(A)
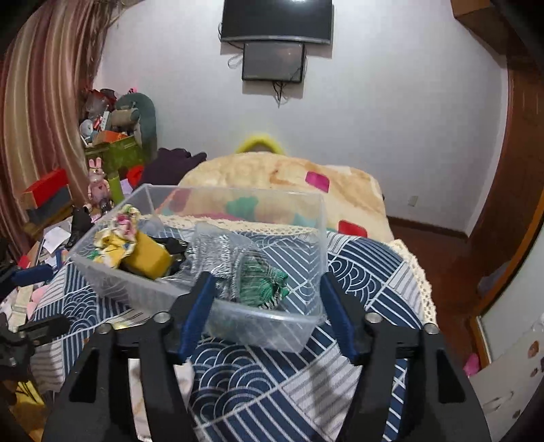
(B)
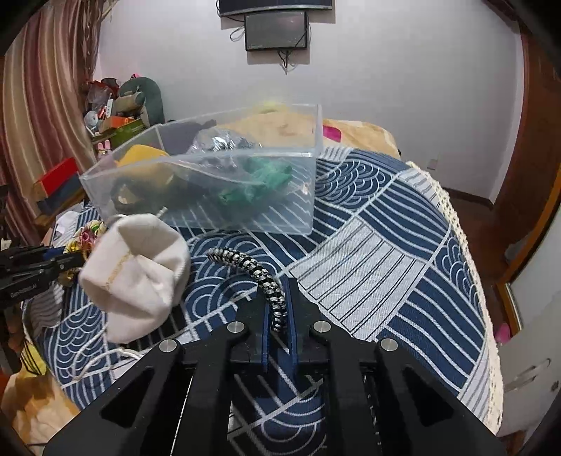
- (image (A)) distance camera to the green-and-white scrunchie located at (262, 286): 0.172 m.
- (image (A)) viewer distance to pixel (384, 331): 0.062 m.
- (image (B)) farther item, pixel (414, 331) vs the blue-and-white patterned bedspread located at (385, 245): The blue-and-white patterned bedspread located at (385, 245).
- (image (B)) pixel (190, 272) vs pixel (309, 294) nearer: Pixel (309, 294).
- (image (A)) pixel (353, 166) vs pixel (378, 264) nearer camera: Pixel (378, 264).
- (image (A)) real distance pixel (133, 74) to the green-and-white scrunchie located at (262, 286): 2.066 m.
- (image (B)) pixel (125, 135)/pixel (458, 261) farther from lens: Pixel (125, 135).
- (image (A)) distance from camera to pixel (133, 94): 1.239 m.
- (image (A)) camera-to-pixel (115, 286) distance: 0.160 m.
